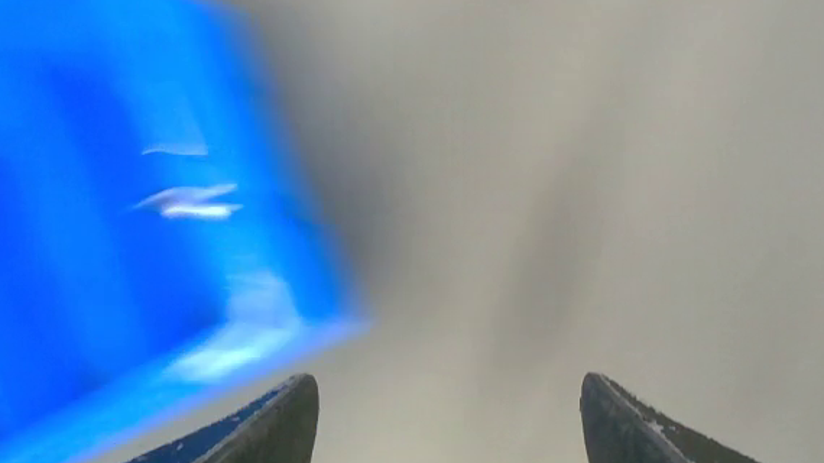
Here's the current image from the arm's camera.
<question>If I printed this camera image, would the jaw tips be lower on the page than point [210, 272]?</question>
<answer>Yes.</answer>
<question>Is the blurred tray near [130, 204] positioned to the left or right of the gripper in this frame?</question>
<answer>My answer: left.</answer>
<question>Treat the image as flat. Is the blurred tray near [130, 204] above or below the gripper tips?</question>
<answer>In the image, the blurred tray near [130, 204] is above the gripper tips.</answer>
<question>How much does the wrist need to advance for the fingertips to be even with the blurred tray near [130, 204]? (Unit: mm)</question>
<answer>About 161 millimetres, forward only.</answer>
